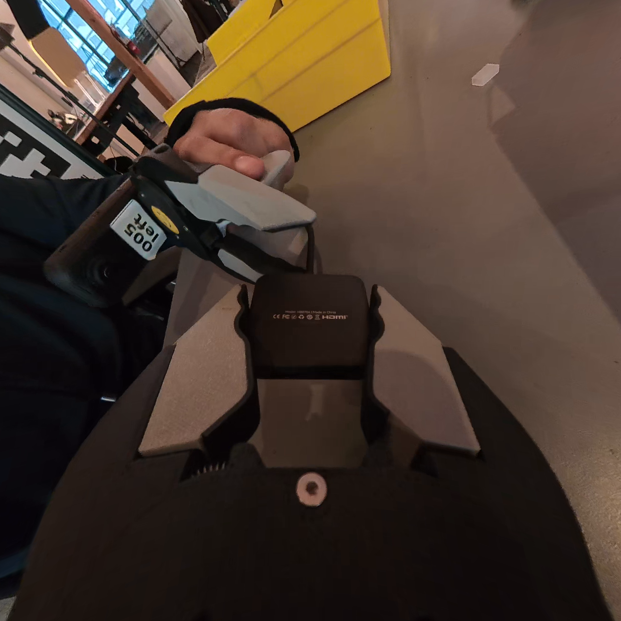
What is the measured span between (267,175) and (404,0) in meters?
0.42

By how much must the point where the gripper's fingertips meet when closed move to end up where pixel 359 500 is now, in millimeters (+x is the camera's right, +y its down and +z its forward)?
(9, 49, -105)

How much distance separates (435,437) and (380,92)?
0.35 metres

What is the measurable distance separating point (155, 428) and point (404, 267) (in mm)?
165

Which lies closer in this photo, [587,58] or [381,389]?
[381,389]

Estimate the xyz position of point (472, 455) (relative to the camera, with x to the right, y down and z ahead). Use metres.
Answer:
(0.037, 0.033, 0.060)

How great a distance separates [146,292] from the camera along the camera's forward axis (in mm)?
544

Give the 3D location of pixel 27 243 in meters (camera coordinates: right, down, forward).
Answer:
(-0.371, -0.088, 0.342)

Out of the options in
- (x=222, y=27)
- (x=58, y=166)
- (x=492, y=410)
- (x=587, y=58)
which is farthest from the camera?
(x=58, y=166)

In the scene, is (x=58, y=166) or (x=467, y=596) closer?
(x=467, y=596)

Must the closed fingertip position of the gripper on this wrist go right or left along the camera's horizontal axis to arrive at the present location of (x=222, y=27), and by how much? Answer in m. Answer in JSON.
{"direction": "left", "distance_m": 0.132}

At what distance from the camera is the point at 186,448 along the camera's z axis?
60mm

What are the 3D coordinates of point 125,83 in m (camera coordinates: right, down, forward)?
(-1.481, -1.820, 2.087)

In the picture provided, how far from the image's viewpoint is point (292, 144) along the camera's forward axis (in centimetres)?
21.2

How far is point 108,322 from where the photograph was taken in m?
0.37

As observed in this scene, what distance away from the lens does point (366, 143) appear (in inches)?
10.24

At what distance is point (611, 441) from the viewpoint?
0.10 metres

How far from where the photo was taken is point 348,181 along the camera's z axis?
250 millimetres

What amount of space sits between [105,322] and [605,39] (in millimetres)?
556

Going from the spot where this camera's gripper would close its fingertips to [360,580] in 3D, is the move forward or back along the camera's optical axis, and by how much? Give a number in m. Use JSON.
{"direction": "back", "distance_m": 0.113}

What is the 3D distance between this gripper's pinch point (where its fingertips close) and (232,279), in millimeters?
155

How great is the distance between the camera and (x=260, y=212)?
4.88 inches

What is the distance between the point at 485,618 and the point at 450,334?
0.13 metres

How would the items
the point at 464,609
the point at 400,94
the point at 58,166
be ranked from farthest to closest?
1. the point at 58,166
2. the point at 400,94
3. the point at 464,609

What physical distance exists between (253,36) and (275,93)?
0.182ft

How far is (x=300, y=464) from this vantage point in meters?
0.16

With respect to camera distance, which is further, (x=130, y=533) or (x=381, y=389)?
(x=381, y=389)
